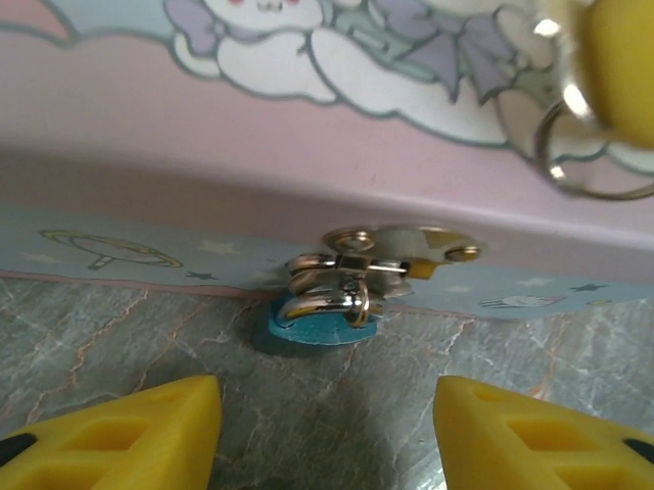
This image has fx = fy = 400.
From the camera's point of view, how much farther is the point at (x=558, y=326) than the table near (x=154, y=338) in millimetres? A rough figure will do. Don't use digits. Thirty-six millimetres.
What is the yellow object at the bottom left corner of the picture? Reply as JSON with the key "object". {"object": "gripper finger"}
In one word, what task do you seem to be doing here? Unlocking
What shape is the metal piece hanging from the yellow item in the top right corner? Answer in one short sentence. It is a round ring.
